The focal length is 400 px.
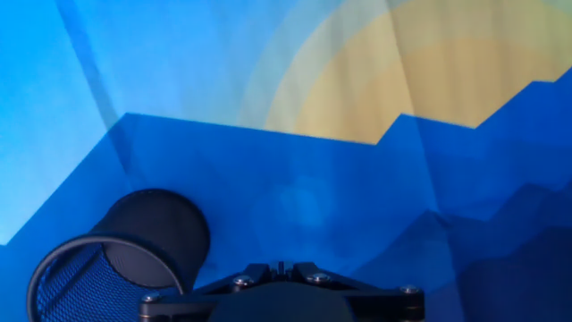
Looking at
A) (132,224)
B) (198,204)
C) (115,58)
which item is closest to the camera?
(132,224)

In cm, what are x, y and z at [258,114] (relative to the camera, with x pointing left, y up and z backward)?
(2.2, 3.2, -30.3)

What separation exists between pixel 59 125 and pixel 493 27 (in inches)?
12.88

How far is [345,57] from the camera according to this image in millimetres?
298

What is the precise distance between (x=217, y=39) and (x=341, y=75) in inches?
3.71

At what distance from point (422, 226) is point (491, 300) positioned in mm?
91

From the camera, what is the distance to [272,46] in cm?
29.4

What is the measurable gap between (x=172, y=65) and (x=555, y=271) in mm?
350

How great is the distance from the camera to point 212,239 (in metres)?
0.320

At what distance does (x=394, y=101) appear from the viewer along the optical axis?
1.002 feet

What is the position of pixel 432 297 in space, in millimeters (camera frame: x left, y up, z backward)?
(-119, -116, -337)

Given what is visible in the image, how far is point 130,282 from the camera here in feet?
1.047

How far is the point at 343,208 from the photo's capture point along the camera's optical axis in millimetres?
320

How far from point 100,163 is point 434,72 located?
259 millimetres

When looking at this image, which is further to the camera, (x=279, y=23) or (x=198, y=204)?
(x=198, y=204)

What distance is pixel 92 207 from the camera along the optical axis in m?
0.311

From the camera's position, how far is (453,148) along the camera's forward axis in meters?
0.314

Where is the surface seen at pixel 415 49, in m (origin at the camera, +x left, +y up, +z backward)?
(-0.093, 0.079, -0.299)

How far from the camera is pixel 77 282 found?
0.882 ft

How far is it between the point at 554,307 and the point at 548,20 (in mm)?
236

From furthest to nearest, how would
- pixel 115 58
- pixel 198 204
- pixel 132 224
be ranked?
1. pixel 198 204
2. pixel 115 58
3. pixel 132 224

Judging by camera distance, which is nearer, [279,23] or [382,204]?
[279,23]
